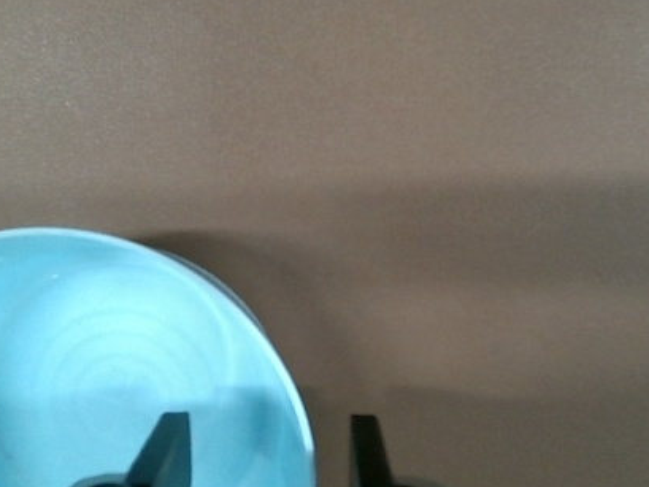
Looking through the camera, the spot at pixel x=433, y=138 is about 6.8 inches away.
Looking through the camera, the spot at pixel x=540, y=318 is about 7.1 inches away.
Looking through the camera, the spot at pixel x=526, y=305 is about 7.0 inches away.
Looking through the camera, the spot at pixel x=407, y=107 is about 6.7 inches away.
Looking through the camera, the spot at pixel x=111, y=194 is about 6.9 inches away.
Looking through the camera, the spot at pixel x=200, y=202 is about 6.9 inches away.
